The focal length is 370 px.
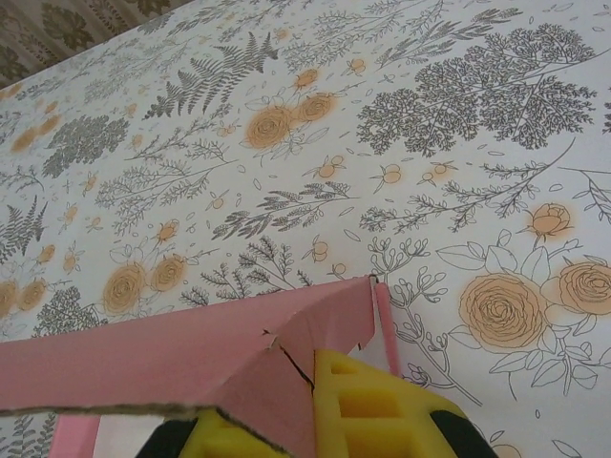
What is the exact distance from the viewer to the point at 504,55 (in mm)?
257

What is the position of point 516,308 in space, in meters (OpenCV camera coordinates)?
(0.103, 0.040, 0.183)

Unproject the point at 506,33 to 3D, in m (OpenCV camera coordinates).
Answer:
(0.143, -0.140, 0.266)

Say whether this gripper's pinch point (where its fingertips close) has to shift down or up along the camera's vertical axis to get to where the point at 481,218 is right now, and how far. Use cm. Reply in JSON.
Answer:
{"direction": "up", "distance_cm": 4.2}

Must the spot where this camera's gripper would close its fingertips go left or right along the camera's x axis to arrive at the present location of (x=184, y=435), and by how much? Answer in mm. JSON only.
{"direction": "left", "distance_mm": 20}

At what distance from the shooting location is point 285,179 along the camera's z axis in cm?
27.7

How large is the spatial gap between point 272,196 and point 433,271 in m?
0.13

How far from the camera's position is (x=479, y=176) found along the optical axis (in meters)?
0.22

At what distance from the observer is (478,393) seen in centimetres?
17.3

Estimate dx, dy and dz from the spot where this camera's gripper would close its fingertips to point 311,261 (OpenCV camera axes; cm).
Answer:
(0.1, -1.5, 14.4)

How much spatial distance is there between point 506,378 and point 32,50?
729 millimetres

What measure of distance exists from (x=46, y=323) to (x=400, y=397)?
1.085ft

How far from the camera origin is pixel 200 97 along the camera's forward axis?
369mm

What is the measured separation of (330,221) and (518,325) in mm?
122

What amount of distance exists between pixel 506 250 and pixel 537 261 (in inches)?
0.60

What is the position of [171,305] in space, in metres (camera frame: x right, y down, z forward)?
(-0.096, 0.054, 0.262)

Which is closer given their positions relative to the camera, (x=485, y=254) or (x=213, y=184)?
(x=485, y=254)

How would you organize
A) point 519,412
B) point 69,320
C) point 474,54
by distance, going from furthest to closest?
1. point 69,320
2. point 474,54
3. point 519,412

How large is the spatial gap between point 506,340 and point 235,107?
283 millimetres

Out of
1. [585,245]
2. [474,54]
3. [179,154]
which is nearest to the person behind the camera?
[585,245]

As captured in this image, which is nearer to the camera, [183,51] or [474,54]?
[474,54]

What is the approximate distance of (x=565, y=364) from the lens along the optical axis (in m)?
0.17

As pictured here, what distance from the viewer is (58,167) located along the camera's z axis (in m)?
0.41

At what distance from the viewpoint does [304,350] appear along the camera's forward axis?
0.268 ft

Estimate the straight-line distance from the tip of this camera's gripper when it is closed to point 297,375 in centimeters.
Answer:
2.0

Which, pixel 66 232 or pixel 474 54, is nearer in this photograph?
pixel 474 54

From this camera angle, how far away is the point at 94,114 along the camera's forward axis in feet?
1.42
